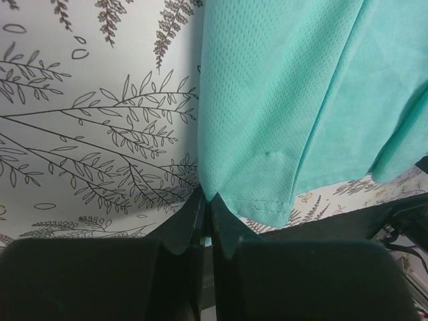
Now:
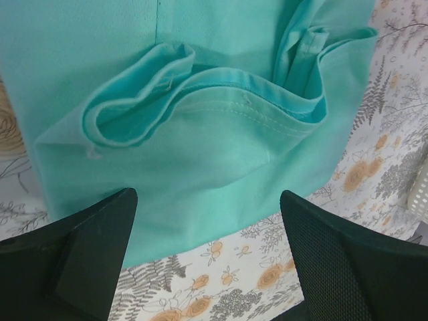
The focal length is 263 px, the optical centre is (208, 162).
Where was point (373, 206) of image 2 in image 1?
out of view
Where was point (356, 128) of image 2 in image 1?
out of view
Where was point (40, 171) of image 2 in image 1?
out of view
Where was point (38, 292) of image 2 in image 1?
on the gripper
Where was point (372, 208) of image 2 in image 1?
out of view
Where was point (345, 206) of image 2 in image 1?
out of view
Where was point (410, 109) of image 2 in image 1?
out of view
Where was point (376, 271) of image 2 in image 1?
on the gripper
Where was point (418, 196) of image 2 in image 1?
out of view
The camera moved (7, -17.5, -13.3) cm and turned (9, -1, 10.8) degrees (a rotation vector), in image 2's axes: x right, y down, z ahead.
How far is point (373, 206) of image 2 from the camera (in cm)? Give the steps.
In image 1: out of view, so can't triangulate
Depth by eye ≈ 42.0 cm
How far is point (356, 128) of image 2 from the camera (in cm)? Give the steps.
In image 1: out of view, so can't triangulate
Depth by eye ≈ 29.4 cm
